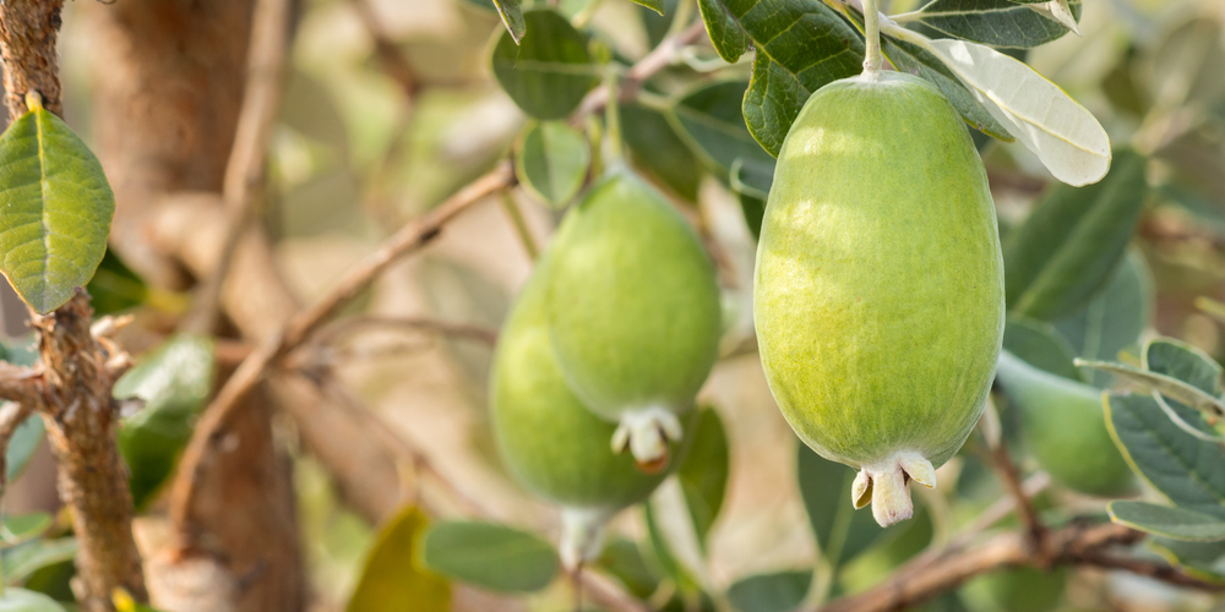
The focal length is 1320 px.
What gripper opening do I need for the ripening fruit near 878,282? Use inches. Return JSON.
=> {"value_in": 1.3}
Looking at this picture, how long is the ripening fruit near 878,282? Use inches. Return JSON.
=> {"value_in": 2.4}
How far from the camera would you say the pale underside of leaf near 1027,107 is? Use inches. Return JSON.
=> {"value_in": 7.1}
